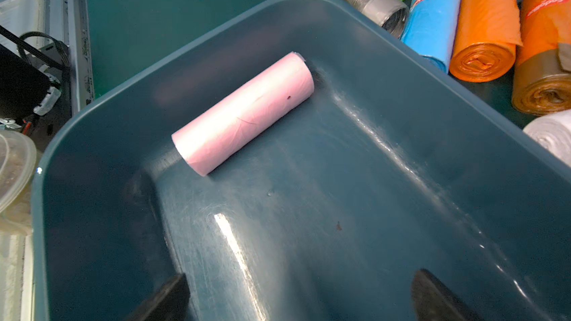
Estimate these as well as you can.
<question>Would the blue roll seen at (430, 30) get closer to the centre if the camera's view shifted right?</question>
<answer>yes</answer>
<question>If the robot shifts sideways to the camera's right, does it go toward or away from the blue roll seen at (430, 30)?</question>
<answer>toward</answer>
